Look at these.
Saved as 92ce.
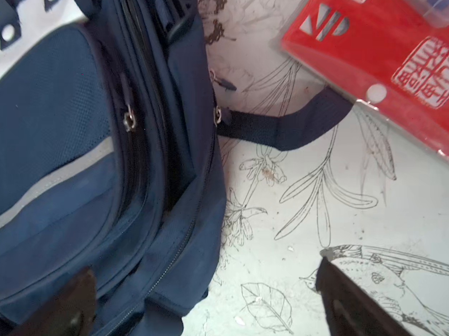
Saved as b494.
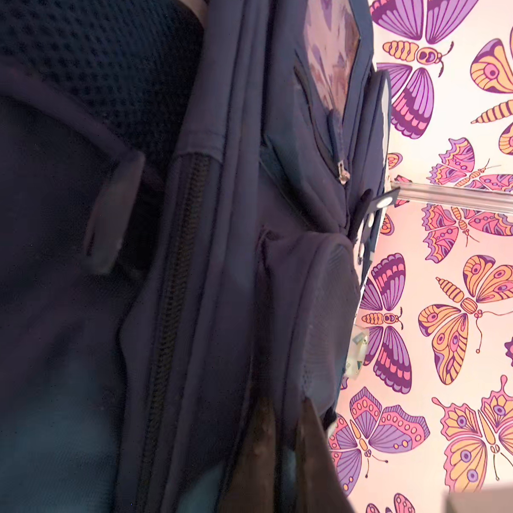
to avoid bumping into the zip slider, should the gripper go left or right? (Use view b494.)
left
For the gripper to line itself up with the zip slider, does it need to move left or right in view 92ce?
left
